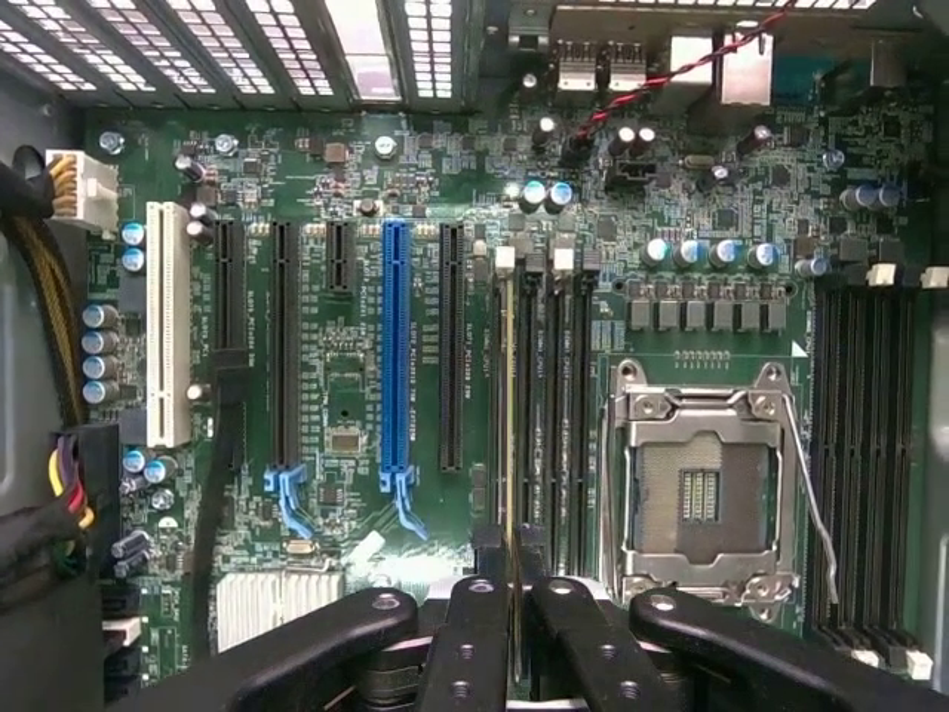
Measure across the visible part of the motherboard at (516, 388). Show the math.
Physical span: about 30.6 cm
Opposite edges: (88, 396), (911, 382)
Span in the image = sqrt((911 - 88)^2 + (396 - 382)^2) = 823 px
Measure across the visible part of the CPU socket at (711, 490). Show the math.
Physical span: about 6.8 cm
Opposite edges: (623, 490), (797, 490)
Span in the image = 797 - 623 = 174 px
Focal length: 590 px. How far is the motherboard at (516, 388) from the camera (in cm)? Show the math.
Depth = focal length * physical span / span in the image = 590 * 30.6 / 823 = 21.9 cm
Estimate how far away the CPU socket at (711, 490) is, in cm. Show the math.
Depth = focal length * physical span / span in the image = 590 * 6.8 / 174 = 23.1 cm
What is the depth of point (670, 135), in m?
0.220
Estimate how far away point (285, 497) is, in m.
0.205
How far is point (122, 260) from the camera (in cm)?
20.6
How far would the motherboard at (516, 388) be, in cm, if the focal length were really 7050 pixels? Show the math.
Depth = focal length * physical span / span in the image = 7050 * 30.6 / 823 = 262.1 cm
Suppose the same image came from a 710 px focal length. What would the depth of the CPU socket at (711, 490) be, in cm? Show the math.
Depth = focal length * physical span / span in the image = 710 * 6.8 / 174 = 27.7 cm
